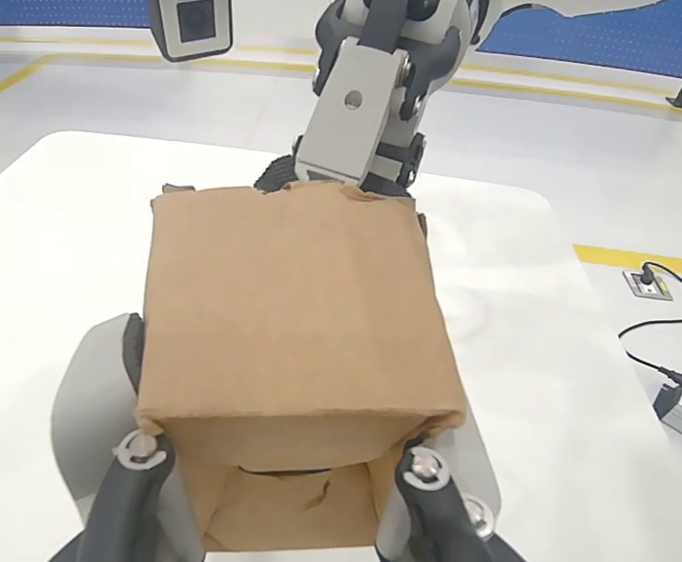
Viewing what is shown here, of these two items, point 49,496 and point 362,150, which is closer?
point 362,150

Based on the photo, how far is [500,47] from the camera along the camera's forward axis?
2.978 metres

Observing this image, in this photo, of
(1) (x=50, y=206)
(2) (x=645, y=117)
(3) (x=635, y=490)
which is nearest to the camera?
(3) (x=635, y=490)

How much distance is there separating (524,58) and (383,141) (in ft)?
10.741

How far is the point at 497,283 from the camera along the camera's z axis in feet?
1.396

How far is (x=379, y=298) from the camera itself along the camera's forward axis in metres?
0.110

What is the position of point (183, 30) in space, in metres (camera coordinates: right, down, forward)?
(-0.070, -0.112, 0.214)

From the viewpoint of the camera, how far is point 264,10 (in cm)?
276.9

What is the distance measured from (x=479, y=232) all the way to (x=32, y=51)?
3.441m

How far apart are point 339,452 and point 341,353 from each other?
23 millimetres

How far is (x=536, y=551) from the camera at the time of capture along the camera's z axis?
0.235 meters

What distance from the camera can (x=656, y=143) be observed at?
2498mm

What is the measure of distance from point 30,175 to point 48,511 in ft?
1.263

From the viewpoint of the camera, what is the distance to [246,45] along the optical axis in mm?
2888

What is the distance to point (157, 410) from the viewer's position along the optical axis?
0.082 metres

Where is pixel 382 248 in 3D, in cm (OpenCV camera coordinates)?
(1.1, -0.8, 12.2)

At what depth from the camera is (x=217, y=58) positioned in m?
2.872

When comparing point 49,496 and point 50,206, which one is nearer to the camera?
point 49,496

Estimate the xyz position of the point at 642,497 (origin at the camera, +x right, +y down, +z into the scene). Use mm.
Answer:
(185, 131, 274)

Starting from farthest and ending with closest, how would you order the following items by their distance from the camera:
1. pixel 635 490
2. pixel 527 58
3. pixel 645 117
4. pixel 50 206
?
pixel 527 58, pixel 645 117, pixel 50 206, pixel 635 490

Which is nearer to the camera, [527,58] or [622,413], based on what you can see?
[622,413]

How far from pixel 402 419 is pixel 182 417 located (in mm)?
44

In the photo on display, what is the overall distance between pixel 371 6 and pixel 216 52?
99 millimetres
